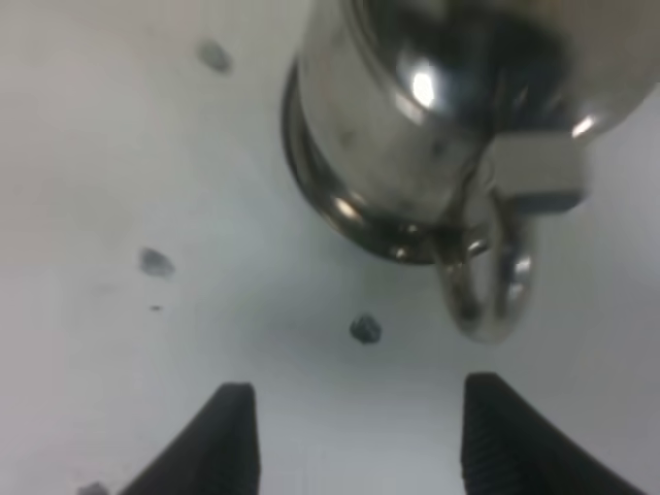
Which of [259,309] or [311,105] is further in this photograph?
[259,309]

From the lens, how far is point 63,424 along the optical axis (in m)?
0.191

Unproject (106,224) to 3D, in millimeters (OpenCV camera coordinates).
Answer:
(-71, -9, 200)

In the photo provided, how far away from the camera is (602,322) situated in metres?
0.212

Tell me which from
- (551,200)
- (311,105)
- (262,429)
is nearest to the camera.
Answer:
(551,200)

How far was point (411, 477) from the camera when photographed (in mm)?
198

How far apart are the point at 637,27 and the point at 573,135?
2.2 cm

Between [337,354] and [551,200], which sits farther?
[337,354]

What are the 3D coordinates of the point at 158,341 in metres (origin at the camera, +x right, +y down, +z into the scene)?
(-0.054, 0.028, 0.197)

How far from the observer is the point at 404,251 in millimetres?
200

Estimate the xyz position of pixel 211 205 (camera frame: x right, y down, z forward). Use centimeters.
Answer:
(-3.8, -1.5, 20.4)

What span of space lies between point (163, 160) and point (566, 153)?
0.432 ft

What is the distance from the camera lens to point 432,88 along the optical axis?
119 millimetres

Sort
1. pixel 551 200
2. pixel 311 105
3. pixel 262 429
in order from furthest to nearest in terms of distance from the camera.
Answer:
pixel 262 429 → pixel 311 105 → pixel 551 200

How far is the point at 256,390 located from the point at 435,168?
0.098 m

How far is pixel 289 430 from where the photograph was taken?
19.7cm

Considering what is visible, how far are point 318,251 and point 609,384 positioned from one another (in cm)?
10.7

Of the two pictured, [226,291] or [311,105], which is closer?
[311,105]

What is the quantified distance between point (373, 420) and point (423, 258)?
5.4cm

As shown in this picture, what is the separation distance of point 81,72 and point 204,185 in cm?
5.4

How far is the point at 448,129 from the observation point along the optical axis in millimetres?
123

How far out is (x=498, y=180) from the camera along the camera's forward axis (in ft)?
0.382

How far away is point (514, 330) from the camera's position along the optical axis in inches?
8.15
